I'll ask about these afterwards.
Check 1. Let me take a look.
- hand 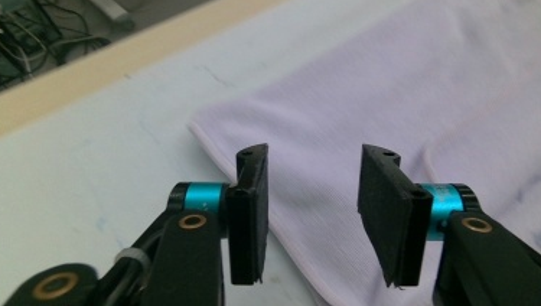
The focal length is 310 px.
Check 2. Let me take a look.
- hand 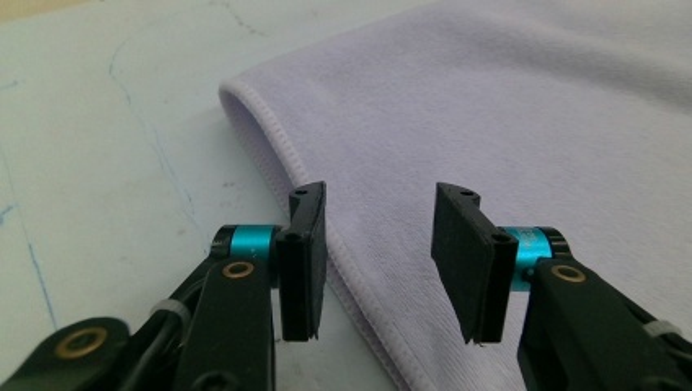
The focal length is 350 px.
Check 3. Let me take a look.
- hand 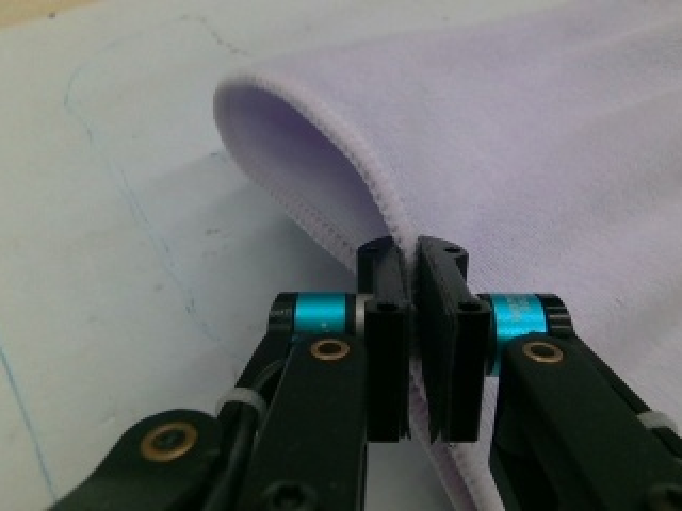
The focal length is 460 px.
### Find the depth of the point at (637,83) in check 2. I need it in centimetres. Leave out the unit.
19.5

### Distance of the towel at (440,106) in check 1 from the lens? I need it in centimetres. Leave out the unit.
23.9

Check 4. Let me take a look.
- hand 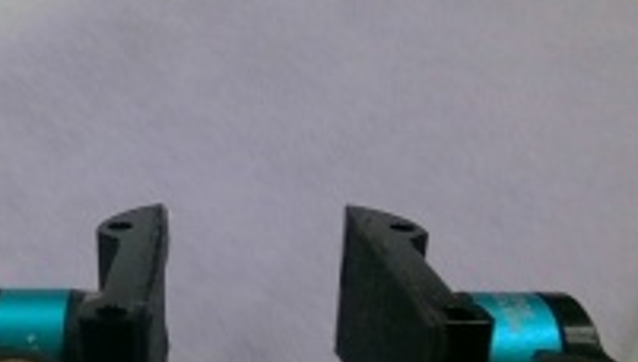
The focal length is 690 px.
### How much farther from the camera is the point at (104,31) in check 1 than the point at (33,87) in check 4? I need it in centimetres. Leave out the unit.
112.1

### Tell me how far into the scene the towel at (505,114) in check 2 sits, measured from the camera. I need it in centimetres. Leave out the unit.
17.8

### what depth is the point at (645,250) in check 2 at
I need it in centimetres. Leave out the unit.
14.8

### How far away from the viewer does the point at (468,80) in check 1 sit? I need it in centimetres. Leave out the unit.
25.4

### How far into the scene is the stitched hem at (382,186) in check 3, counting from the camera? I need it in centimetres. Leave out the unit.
11.9

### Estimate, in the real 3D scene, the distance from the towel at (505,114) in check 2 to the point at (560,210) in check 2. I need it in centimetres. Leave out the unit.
5.5

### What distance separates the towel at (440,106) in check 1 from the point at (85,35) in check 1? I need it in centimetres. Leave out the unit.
146.2

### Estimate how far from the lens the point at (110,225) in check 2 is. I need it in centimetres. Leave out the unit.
13.4

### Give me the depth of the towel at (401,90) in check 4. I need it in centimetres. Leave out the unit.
23.4

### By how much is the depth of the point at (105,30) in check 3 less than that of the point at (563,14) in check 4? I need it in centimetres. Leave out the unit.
6.6

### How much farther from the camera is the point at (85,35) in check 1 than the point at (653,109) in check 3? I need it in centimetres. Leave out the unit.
110.8

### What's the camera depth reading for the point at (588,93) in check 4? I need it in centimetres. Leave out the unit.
25.0

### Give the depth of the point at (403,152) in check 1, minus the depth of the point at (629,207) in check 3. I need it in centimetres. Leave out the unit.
4.1

